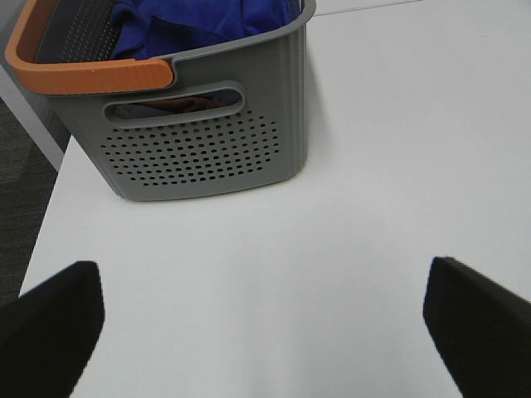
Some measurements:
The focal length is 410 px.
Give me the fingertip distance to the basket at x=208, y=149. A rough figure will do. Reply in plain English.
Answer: From the fingertips, the distance to the basket at x=208, y=149 comes to 29 centimeters.
